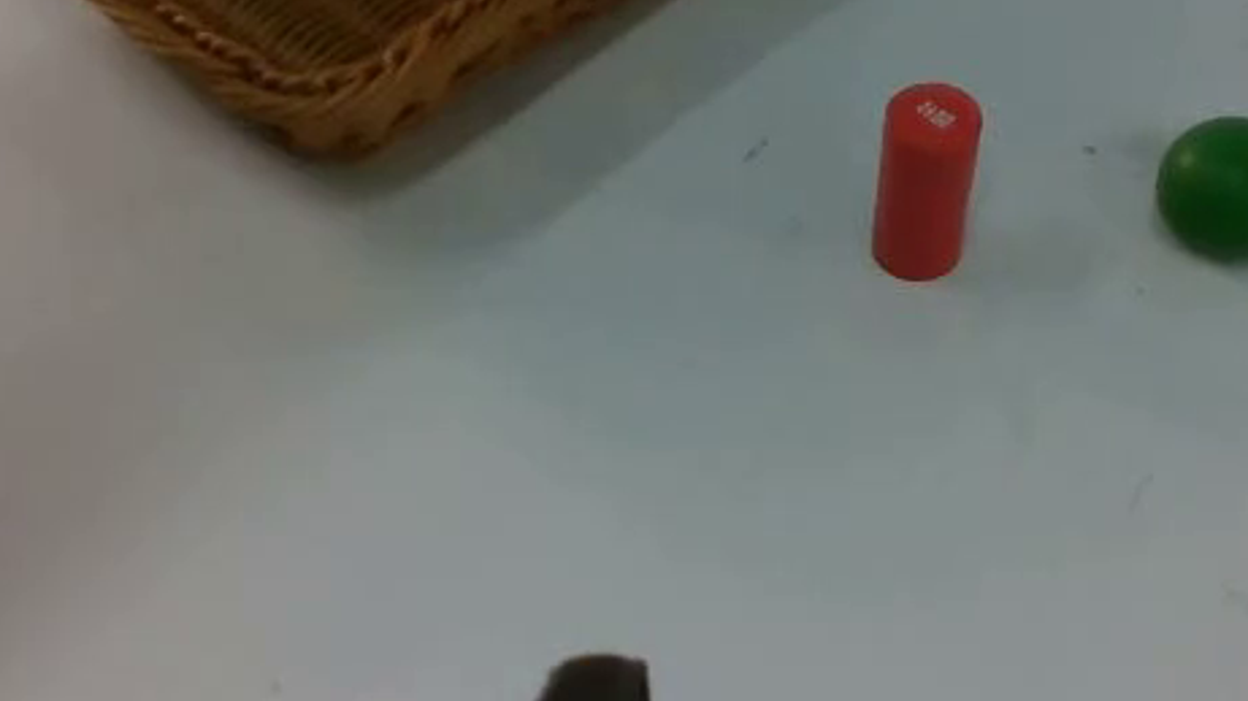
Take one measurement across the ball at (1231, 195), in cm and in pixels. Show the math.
Real size ≈ 4.5 cm
Edges: (1231, 117), (1231, 261)
Size in pixels = 261 − 117 = 144 px
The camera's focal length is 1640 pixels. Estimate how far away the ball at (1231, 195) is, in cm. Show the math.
Depth = focal length × real size / size in pixels = 1640 × 4.5 / 144 = 51.2 cm
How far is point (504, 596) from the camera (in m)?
0.452
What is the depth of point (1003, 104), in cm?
58.3
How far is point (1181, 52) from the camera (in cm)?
60.0
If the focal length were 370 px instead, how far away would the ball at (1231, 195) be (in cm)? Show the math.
Depth = focal length × real size / size in pixels = 370 × 4.5 / 144 = 11.6 cm
